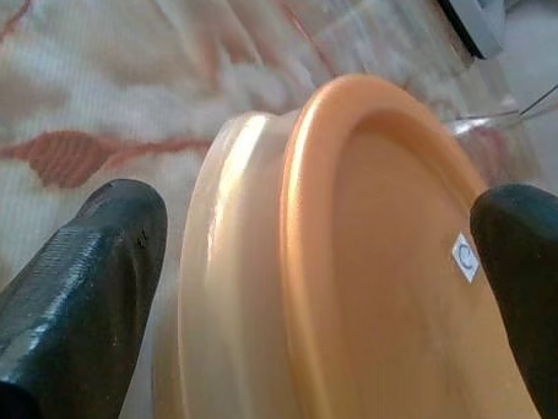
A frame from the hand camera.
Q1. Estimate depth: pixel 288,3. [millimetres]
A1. 252 mm.

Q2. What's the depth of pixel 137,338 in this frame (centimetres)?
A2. Roughly 9.0 cm from the viewpoint.

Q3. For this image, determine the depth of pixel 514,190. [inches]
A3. The camera is 3.7 in from pixel 514,190.

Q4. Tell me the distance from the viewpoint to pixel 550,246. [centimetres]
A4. I'd say 7.5 cm.

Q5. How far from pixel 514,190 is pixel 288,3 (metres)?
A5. Approximately 0.193 m.

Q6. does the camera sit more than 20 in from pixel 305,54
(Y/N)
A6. N.

